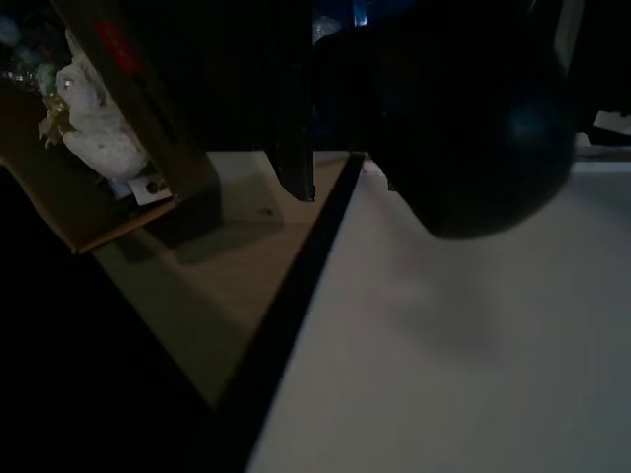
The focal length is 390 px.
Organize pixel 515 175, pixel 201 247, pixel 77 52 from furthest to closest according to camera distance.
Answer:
pixel 201 247
pixel 77 52
pixel 515 175

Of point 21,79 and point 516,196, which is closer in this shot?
point 516,196

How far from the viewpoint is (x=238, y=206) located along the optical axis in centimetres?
81.7

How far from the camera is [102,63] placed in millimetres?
588

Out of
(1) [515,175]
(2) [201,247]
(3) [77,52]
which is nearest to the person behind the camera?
(1) [515,175]

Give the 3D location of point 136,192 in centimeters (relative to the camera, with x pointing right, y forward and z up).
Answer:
(-33.8, 74.1, 9.8)

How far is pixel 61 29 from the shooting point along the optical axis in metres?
0.632

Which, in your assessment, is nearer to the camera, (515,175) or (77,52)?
(515,175)

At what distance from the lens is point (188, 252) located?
86.9cm

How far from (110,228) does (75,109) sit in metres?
0.246

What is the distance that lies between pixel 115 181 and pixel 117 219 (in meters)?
0.117

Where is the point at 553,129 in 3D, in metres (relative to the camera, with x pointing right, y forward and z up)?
(0.058, 0.093, 0.028)

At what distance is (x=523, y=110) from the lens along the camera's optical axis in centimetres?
9.1

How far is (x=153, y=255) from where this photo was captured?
0.888m

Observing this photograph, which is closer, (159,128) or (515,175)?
(515,175)

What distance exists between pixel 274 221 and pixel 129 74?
370mm

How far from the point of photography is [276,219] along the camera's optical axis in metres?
0.818

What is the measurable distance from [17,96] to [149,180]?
10.56 inches

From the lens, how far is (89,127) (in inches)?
25.53

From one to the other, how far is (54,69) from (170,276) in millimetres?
459

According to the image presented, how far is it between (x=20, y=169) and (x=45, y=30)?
23.8 centimetres

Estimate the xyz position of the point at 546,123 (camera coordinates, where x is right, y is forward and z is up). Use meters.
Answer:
(0.056, 0.092, 0.029)

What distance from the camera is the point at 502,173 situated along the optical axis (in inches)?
3.86
